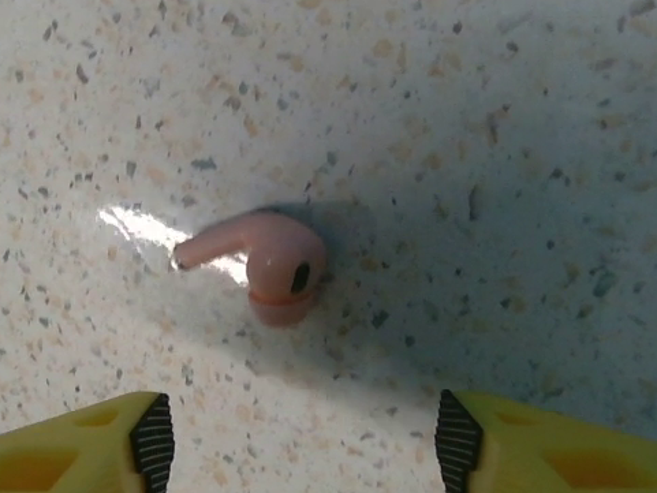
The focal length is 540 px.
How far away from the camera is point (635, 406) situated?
10.3 centimetres

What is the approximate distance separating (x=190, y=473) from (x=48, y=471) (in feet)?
0.230

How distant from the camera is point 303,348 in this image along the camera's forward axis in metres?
0.116

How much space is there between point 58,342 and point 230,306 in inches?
2.01

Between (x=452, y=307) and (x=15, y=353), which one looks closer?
(x=452, y=307)

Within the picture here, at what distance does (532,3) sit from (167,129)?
7.3cm

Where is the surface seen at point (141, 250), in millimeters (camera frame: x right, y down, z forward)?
(-43, 1, 119)

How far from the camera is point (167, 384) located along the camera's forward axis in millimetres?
128

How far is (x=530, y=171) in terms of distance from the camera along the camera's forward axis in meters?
0.095

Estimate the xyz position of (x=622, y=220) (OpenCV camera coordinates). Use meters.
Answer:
(0.050, -0.005, 0.094)

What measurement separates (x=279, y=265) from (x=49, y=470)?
0.047 metres

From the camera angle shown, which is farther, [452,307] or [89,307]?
[89,307]

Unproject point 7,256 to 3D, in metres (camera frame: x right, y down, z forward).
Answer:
(-0.081, 0.002, 0.130)

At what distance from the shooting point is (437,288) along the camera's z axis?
10.5 centimetres

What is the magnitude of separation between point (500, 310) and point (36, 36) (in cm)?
11.3

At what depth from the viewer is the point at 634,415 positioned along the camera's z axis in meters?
0.103

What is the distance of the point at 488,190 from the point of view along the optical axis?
0.098m

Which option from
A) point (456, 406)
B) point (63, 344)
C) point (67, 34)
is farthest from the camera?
point (63, 344)

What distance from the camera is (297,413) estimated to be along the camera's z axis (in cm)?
12.1

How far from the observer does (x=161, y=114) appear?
0.357 feet

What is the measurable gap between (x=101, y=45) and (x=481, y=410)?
10.0 centimetres

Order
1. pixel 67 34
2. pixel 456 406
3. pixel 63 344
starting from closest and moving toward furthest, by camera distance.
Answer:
pixel 456 406
pixel 67 34
pixel 63 344

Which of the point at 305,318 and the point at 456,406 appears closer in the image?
the point at 456,406
